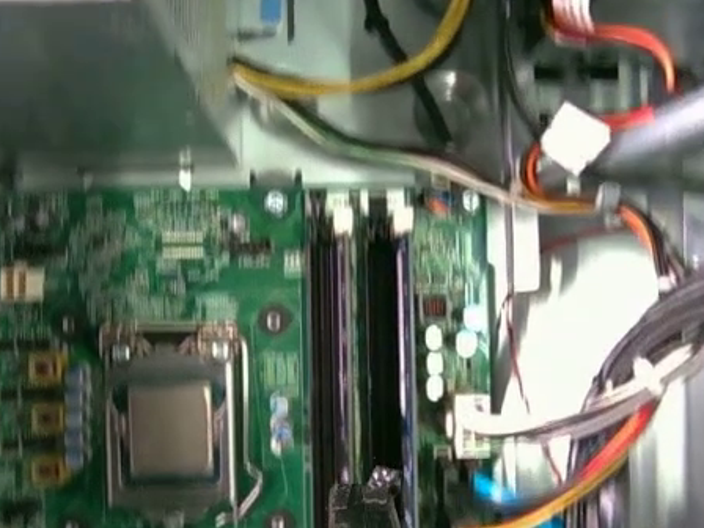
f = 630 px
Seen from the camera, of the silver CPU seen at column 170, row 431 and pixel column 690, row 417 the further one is pixel column 690, row 417.
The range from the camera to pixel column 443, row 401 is 23 cm.
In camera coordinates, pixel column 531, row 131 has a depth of 24 cm.
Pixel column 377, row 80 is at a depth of 20 cm.
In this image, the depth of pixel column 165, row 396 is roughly 22 cm.
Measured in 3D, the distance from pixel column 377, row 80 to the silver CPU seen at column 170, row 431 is 14 cm.
